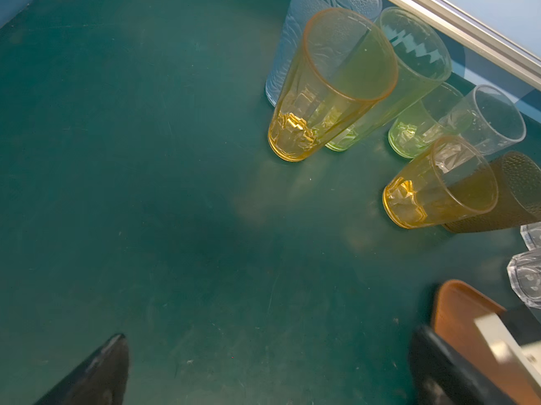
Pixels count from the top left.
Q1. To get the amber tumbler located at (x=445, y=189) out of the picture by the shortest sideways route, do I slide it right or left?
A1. right

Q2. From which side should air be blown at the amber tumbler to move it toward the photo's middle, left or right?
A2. right

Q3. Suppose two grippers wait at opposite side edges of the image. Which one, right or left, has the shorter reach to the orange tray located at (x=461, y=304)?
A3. right

